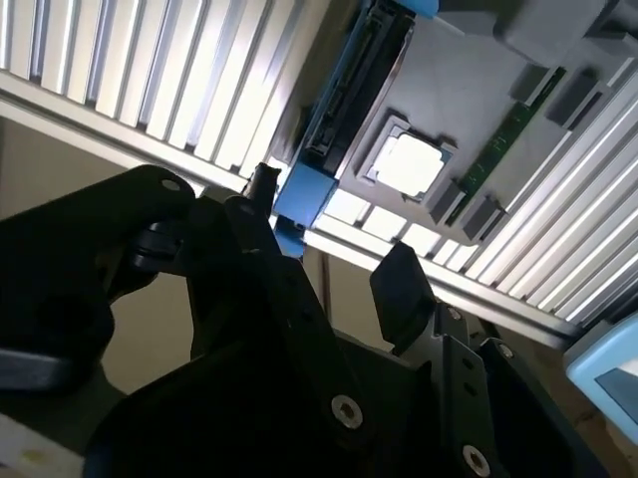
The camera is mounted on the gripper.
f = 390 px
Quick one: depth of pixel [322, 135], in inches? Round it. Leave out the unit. 6
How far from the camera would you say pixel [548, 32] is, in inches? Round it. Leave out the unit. 6
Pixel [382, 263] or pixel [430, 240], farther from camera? pixel [430, 240]
